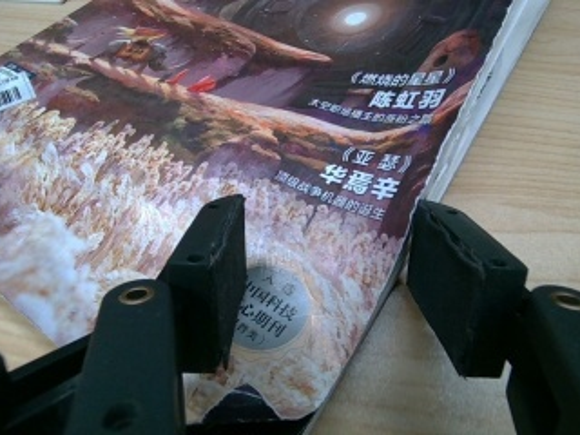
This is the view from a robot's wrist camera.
In camera coordinates, the magazine at x=185, y=136 has a depth of 13.4 cm.
The camera is separated from the point at x=142, y=318 by 6.1 cm.
Seen from the camera, the point at x=486, y=187 lies at a depth of 12.8 cm.
In the comparison between the point at x=9, y=93 and the point at x=113, y=251, the closer to the camera is the point at x=113, y=251.
The photo places the point at x=350, y=48 at a depth of 16.0 cm.
Seen from the camera, the point at x=548, y=232 lies at a depth of 11.7 cm.
